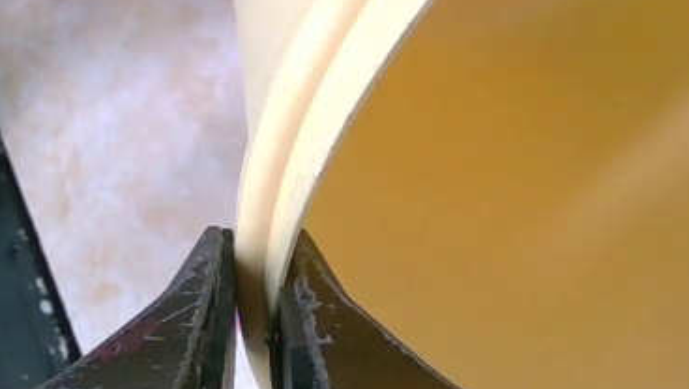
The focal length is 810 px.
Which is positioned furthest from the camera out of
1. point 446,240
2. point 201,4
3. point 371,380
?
point 201,4

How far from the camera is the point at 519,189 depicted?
21.2cm

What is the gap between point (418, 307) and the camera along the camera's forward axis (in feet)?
0.615

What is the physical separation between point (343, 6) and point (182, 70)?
42.2 centimetres

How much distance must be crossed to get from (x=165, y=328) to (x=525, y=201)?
13.7 centimetres

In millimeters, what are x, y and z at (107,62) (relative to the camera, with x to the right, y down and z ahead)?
(-164, -91, 543)

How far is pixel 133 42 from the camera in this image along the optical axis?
53.6 cm

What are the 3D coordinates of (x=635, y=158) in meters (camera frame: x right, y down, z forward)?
(0.077, -0.010, 0.220)

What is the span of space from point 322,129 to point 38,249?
0.461 meters

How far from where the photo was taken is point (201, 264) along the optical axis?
119mm

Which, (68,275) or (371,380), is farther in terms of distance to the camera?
(68,275)

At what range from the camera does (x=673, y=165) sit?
0.219 m

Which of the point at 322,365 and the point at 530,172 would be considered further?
the point at 530,172

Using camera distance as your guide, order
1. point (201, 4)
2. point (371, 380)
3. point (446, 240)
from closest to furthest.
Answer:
point (371, 380), point (446, 240), point (201, 4)

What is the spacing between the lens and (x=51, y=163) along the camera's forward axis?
53.7cm

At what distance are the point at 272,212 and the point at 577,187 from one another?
123 millimetres

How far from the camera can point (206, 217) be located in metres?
0.452

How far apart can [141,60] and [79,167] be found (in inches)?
3.20

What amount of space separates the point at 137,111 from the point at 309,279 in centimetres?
42.3

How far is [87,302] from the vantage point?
477 millimetres

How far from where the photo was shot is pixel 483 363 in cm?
19.5

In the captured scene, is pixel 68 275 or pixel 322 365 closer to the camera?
pixel 322 365

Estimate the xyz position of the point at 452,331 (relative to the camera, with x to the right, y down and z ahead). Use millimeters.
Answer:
(24, 31, 192)
